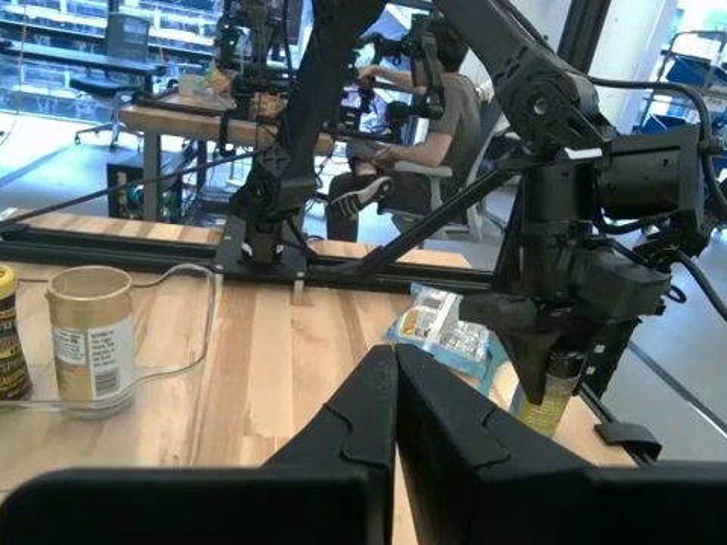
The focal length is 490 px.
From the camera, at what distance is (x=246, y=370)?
1.620ft

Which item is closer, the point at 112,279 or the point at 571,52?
the point at 112,279

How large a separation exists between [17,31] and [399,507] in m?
4.533

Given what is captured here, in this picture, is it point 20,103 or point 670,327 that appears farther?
point 20,103

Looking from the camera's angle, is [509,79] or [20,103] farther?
[20,103]

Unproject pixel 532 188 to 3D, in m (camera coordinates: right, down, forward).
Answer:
(0.137, -0.068, 0.401)

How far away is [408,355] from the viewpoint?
9.8cm

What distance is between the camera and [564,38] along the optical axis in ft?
2.008

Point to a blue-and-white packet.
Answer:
(449, 326)

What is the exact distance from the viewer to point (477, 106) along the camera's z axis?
1.928m

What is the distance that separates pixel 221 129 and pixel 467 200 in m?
1.338

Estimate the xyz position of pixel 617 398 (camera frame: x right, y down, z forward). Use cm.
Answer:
(106.9, 53.4, 207.1)

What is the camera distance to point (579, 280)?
1.244ft

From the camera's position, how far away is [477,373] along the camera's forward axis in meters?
0.540

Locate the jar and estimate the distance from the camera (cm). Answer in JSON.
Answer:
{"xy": [547, 401], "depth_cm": 42.6}

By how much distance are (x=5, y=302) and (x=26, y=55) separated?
4125mm

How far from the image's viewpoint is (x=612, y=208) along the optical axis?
0.378 m

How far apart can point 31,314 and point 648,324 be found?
3.005 m

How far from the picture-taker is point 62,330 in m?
0.359
